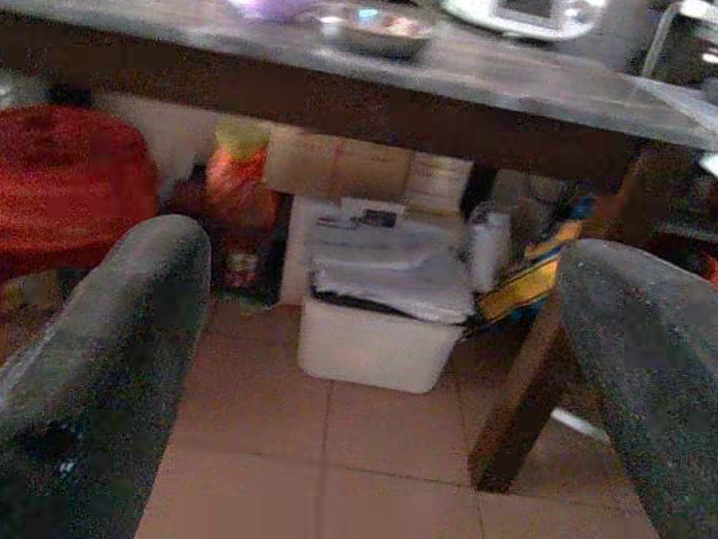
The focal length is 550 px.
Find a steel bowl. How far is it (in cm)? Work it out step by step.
Position in the image: (365, 30)
Edge pixels: (318, 22), (428, 40)
Size in pixels = √((428 - 318)² + (40 - 22)²) = 111 px
Real size ≈ 12.2 cm
Depth = focal length · real size / size in pixels = 550 · 12.2 / 111 = 60.5 cm
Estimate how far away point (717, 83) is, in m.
0.80
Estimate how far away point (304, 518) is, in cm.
88.1
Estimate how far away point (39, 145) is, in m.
0.83
